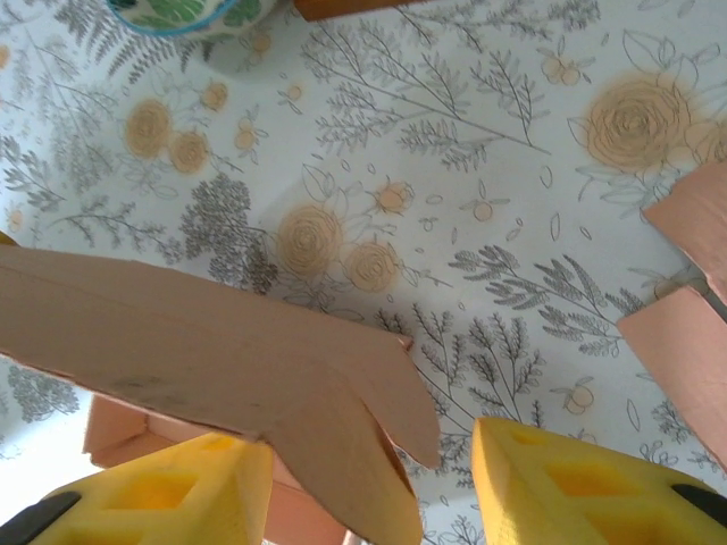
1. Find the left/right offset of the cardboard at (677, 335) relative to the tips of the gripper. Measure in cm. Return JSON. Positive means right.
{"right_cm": 13.1}
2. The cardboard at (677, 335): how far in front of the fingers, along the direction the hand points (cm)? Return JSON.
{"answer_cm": 8.7}
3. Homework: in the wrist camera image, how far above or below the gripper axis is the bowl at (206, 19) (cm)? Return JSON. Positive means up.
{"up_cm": 9.3}
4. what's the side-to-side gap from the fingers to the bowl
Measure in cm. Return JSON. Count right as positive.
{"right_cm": -7.9}
